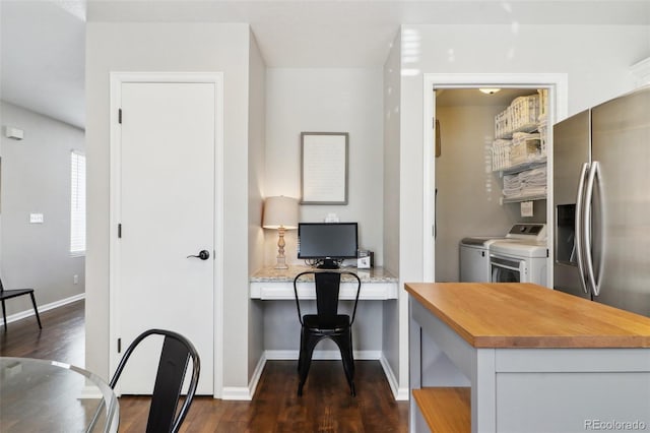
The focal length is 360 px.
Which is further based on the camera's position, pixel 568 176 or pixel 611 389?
pixel 568 176

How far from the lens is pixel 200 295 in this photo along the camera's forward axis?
2.54m

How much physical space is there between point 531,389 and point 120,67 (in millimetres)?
2938

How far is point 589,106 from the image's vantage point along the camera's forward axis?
8.34ft

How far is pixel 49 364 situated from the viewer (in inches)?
58.6

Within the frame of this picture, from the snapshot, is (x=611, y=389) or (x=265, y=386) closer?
(x=611, y=389)

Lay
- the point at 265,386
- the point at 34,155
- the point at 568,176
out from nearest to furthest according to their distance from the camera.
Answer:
1. the point at 568,176
2. the point at 265,386
3. the point at 34,155

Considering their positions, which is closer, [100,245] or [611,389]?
[611,389]

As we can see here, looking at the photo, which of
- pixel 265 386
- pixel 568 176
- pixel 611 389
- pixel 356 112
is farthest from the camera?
pixel 356 112

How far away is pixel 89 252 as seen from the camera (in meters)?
2.54

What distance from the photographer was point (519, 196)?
146 inches

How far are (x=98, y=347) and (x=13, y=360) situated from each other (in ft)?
3.49

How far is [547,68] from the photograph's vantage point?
8.33 feet

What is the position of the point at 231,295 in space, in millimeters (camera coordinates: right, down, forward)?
(-658, 551, 2537)

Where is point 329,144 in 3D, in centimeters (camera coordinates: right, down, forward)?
(4, -65, 331)

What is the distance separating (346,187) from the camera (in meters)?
3.31

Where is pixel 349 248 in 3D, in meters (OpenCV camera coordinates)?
(0.21, 0.28, 3.12)

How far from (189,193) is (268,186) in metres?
0.91

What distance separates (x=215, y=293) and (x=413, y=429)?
5.17 feet

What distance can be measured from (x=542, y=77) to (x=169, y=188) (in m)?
2.73

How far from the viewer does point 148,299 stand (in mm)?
2543

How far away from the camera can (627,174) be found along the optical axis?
5.91 ft

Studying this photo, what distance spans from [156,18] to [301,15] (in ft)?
3.25
